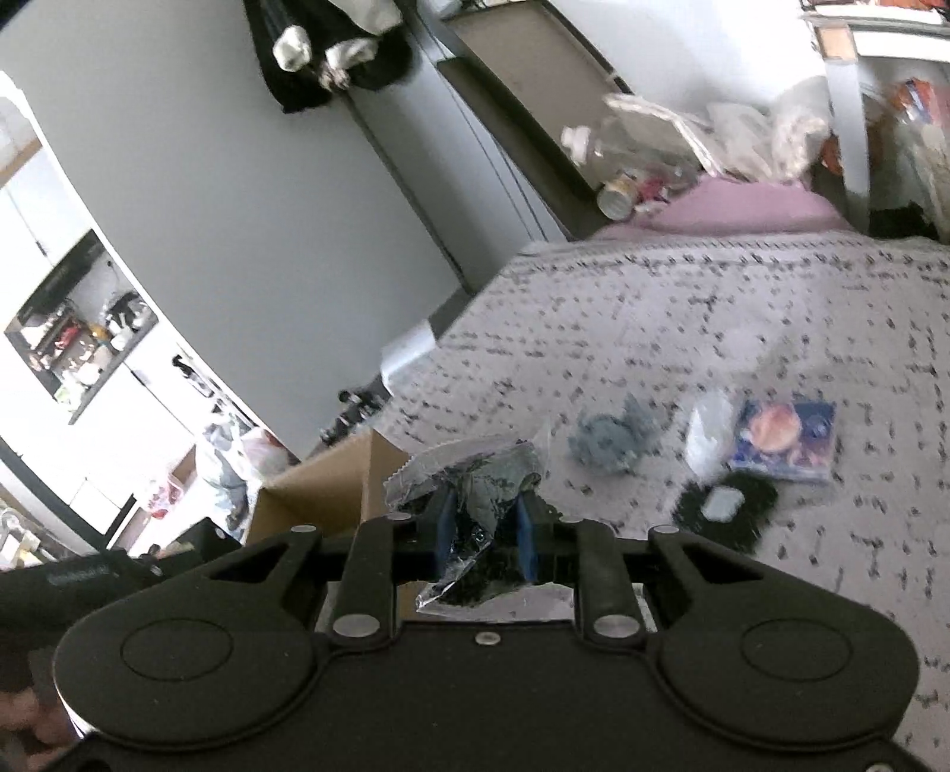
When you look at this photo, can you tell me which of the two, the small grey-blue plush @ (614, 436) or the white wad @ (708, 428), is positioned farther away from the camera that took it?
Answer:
The small grey-blue plush, I'd say.
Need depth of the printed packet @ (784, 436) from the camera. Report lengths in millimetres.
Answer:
233 millimetres.
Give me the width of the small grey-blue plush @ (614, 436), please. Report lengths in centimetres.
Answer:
Looks like 7.0 centimetres.
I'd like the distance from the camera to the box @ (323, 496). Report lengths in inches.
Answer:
I'd say 15.6 inches.
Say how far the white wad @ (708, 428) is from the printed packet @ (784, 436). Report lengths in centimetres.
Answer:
~5.3 centimetres
